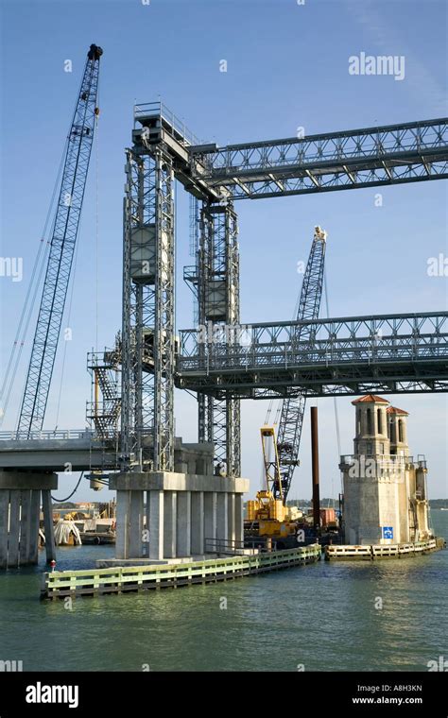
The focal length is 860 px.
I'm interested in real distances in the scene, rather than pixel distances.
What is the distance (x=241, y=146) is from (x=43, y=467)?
30.4 meters

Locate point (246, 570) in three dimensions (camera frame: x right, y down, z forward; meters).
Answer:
(1.63, 15.54, 63.38)

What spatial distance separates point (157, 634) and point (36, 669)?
7466 mm

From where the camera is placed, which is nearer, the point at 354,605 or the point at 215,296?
the point at 354,605

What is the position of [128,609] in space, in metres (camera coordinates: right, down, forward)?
(-4.97, 13.01, 44.66)

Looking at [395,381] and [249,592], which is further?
[395,381]

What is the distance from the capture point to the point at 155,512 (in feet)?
190

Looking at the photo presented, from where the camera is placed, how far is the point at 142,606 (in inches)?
1818

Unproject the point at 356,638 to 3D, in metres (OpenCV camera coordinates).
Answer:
(5.86, 12.32, 38.00)

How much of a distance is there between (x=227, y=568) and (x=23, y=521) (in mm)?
23646

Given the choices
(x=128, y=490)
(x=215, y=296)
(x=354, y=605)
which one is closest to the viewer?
(x=354, y=605)

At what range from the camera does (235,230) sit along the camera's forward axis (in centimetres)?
7662

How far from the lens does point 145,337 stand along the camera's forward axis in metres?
63.7

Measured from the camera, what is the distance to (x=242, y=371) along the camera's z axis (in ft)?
210

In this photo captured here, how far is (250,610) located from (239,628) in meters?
5.60

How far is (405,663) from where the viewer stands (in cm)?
3272

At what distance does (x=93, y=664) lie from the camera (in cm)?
3209

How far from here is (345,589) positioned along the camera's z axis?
180ft

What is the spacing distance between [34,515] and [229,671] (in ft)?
160

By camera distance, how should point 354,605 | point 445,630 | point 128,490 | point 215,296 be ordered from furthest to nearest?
point 215,296, point 128,490, point 354,605, point 445,630

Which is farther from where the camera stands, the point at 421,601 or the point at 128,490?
the point at 128,490

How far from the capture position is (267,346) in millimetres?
64688

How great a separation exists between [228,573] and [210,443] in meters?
12.6
